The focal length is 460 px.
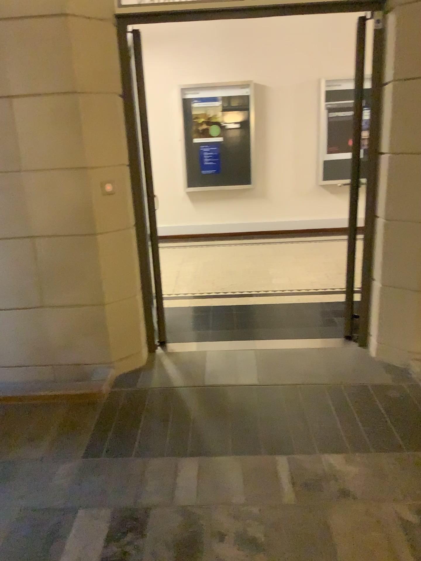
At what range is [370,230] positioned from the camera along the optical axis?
300cm

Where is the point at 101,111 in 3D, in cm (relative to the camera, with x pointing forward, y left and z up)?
(264, 62, 92)

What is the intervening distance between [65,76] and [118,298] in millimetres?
1304

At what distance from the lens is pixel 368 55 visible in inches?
107

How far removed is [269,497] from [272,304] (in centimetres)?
233

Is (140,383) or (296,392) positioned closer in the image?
(296,392)

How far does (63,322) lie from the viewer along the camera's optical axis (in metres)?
2.91

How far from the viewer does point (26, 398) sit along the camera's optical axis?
2.73 meters

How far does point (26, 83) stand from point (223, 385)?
6.71 feet

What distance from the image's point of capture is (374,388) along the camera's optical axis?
2.72 meters

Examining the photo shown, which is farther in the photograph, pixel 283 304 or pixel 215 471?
pixel 283 304

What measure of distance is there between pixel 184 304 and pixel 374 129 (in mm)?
2201

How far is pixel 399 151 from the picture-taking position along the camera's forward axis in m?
2.72

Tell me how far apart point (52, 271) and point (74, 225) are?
324 millimetres

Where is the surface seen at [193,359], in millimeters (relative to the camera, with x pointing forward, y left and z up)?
(3162, 113, -579)

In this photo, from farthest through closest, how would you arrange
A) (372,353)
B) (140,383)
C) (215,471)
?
(372,353), (140,383), (215,471)

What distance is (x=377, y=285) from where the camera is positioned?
2975mm

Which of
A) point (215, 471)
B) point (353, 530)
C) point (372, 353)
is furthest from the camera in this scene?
point (372, 353)

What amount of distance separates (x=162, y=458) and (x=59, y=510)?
0.50 meters

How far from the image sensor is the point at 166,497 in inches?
77.1

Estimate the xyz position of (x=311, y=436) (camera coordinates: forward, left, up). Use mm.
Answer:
(2307, -505, -803)

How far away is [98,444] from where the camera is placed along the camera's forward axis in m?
2.31

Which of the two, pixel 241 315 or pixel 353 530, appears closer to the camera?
pixel 353 530
